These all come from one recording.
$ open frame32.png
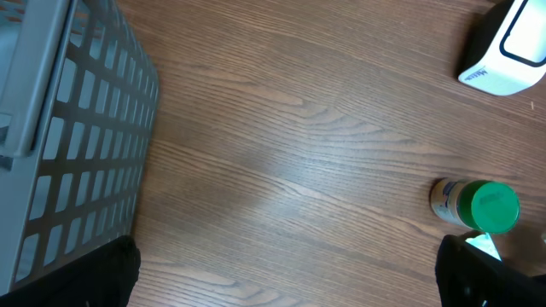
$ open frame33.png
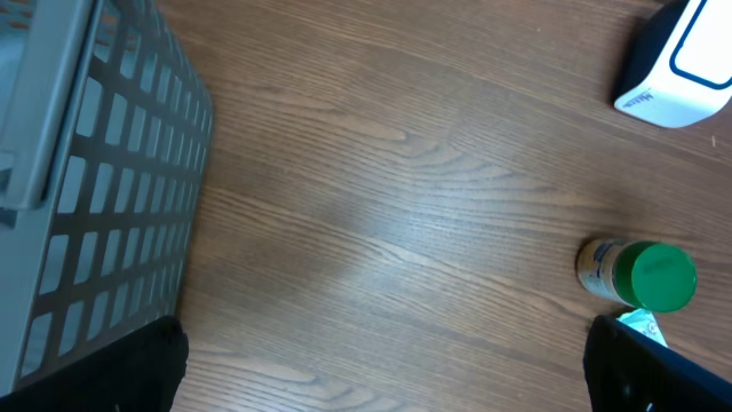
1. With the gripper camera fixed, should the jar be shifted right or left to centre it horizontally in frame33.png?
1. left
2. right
1. left
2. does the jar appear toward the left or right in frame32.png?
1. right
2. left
1. right
